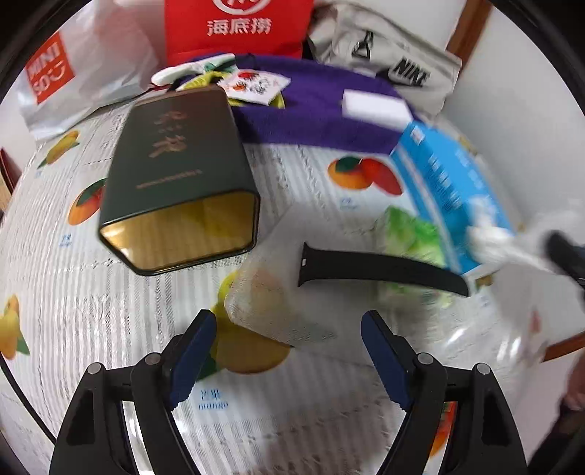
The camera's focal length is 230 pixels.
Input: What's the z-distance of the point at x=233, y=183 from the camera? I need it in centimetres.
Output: From the lens, the point at x=233, y=183 is about 8.9 centimetres away.
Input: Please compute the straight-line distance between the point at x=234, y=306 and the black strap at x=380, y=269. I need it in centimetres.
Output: A straight line from the point at x=234, y=306 to the black strap at x=380, y=269 would be 8.9 centimetres long.
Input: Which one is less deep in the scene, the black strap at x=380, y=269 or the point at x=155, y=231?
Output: Comparing how far the black strap at x=380, y=269 and the point at x=155, y=231 are from the camera, the nearer is the point at x=155, y=231.
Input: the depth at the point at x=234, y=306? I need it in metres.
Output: Measured from the camera, the point at x=234, y=306 is 0.126 metres away.
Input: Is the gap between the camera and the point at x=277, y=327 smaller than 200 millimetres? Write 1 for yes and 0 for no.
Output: 1
